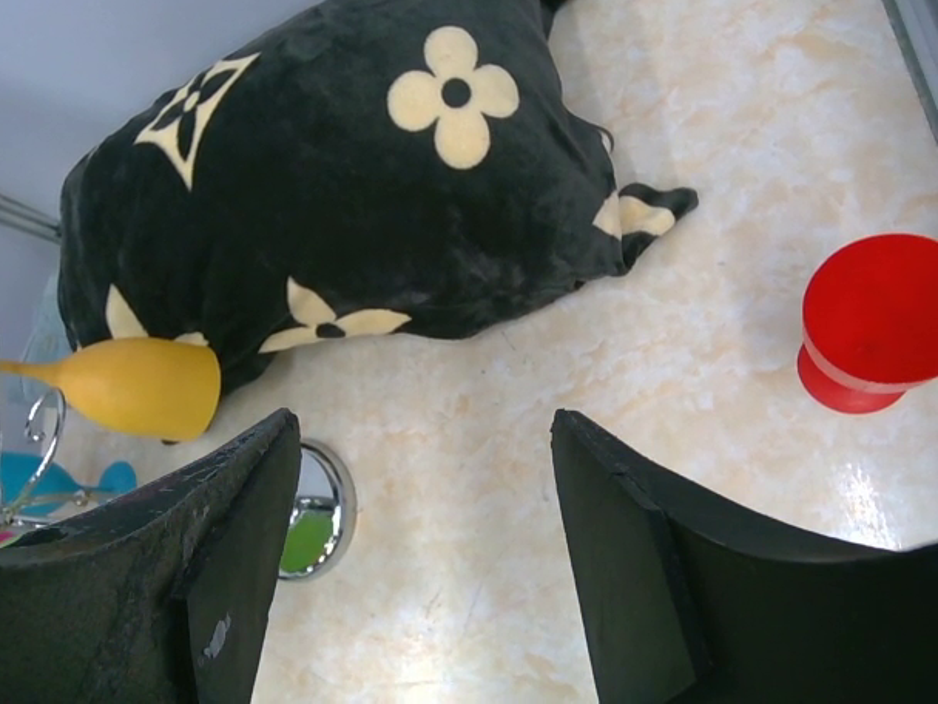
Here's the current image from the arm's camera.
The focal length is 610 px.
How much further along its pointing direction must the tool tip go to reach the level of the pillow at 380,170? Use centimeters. 32.3 centimeters
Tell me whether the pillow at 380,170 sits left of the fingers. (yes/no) Yes
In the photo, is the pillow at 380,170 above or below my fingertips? Above
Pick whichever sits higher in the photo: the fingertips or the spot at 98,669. The fingertips
